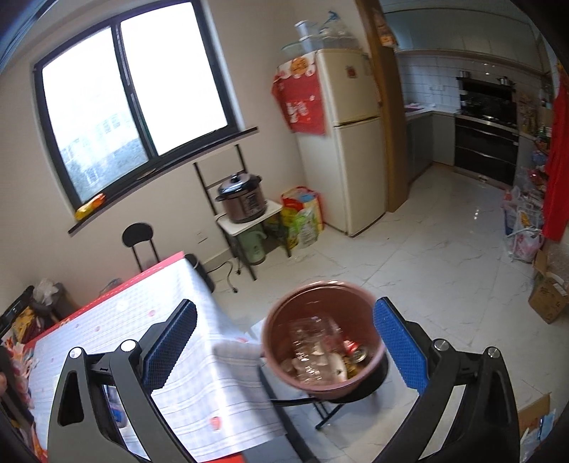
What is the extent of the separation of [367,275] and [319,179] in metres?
0.780

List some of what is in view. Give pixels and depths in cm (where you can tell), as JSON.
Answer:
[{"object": "clear plastic container", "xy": [313, 335]}, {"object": "brown trash bin", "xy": [322, 351], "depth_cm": 45.8}]

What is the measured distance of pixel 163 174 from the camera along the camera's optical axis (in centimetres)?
125.9

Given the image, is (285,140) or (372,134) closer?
(372,134)

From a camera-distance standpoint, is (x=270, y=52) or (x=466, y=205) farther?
(x=466, y=205)

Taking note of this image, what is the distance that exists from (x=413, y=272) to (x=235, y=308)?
1.182m

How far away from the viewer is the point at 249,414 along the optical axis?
0.833 ft

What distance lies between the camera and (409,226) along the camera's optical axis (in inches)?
62.18

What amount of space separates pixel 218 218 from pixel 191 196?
0.837ft

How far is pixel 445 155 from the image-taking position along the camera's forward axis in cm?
211.9

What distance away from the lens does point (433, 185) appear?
1.973 metres

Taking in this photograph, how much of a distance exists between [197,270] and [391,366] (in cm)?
129.3

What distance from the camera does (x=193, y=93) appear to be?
126.2 cm

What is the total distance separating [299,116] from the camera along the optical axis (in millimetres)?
1367

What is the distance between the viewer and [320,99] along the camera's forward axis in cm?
113.3

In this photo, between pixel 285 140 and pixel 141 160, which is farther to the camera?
pixel 285 140

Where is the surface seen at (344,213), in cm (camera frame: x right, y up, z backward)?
(44.6, 17.2, -155.7)

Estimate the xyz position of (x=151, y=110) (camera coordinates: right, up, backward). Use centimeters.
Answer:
(-91.6, 87.9, -112.8)
